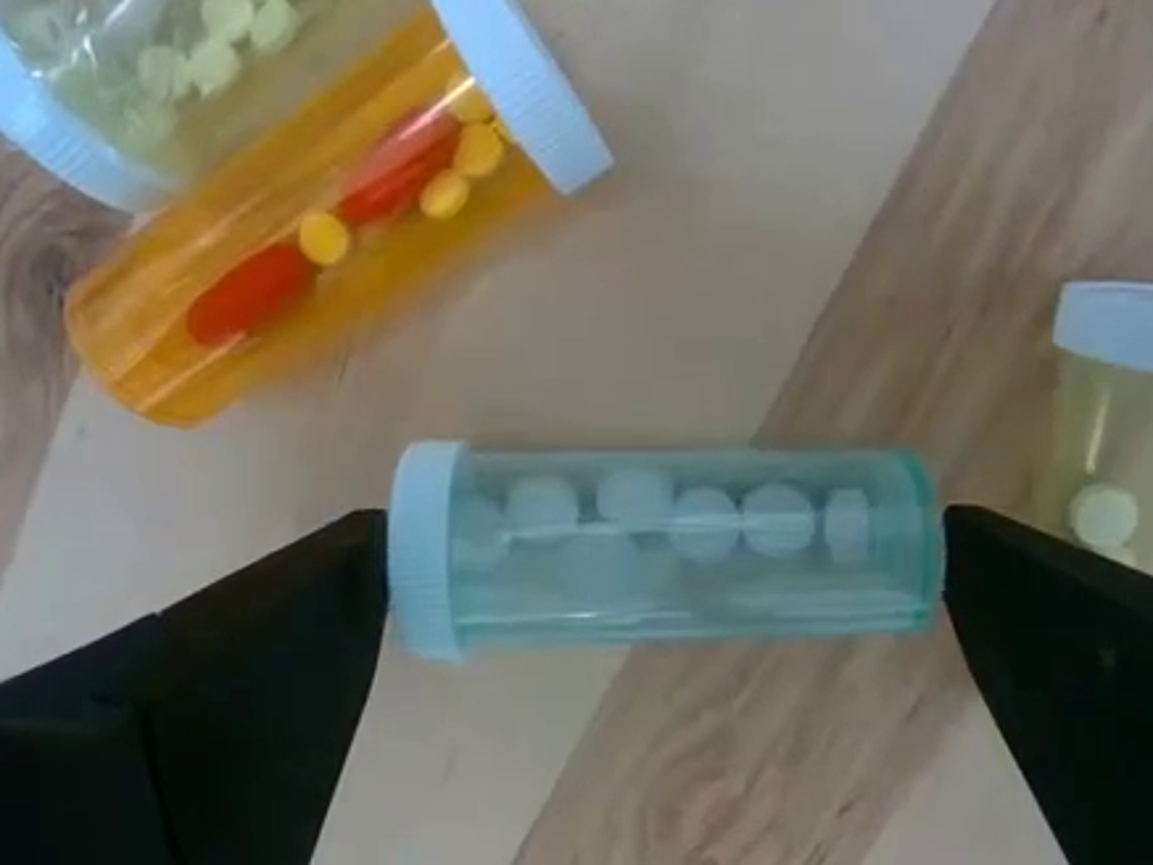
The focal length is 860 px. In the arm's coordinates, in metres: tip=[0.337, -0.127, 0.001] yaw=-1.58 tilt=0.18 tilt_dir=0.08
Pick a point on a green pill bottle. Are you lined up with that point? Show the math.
Green pill bottle: pixel (663, 544)
Where the gripper would land: (674, 547)
Error right in the image ≈ -0.002 m
Error up in the image ≈ 0.004 m
Image right, in the arm's axes = (cos(yaw), sin(yaw)) = (cos(-1.58), sin(-1.58)) = (-0.009, -1.000)
Image up, in the arm's axes = (-sin(yaw), cos(yaw)) = (1.000, -0.009)
Move = error right · image right + error up · image up = -0.002 · (-0.009, -1.000) + 0.004 · (1.000, -0.009) = (0.004, 0.002) m
Goal = tip + move = (0.337, -0.127) + (0.004, 0.002) = (0.341, -0.125) m
Length of the move = √(0.004² + 0.002²) = 0.004 m
Lined up (within 0.02 m)? 0.004 < 0.02, so yes
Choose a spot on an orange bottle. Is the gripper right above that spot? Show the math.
Orange bottle: pixel (331, 201)
Where the gripper would land: (674, 547)
Error right in the image ≈ -0.041 m
Error up in the image ≈ 0.044 m
Image right, in the arm's axes = (cos(yaw), sin(yaw)) = (cos(-1.58), sin(-1.58)) = (-0.009, -1.000)
Image up, in the arm's axes = (-sin(yaw), cos(yaw)) = (1.000, -0.009)
Move = error right · image right + error up · image up = -0.041 · (-0.009, -1.000) + 0.044 · (1.000, -0.009) = (0.044, 0.041) m
Goal = tip + move = (0.337, -0.127) + (0.044, 0.041) = (0.381, -0.086) m
Length of the move = √(0.044² + 0.041²) = 0.060 m
Lined up (within 0.02 m)? 0.060 ≥ 0.02, so no
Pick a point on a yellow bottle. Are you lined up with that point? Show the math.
Yellow bottle: pixel (178, 35)
Where the gripper would land: (674, 547)
Error right in the image ≈ -0.056 m
Error up in the image ≈ 0.061 m
Image right, in the arm's axes = (cos(yaw), sin(yaw)) = (cos(-1.58), sin(-1.58)) = (-0.009, -1.000)
Image up, in the arm's axes = (-sin(yaw), cos(yaw)) = (1.000, -0.009)
Move = error right · image right + error up · image up = -0.056 · (-0.009, -1.000) + 0.061 · (1.000, -0.009) = (0.062, 0.055) m
Goal = tip + move = (0.337, -0.127) + (0.062, 0.055) = (0.399, -0.072) m
Length of the move = √(0.062² + 0.055²) = 0.083 m
Lined up (within 0.02 m)? 0.083 ≥ 0.02, so no
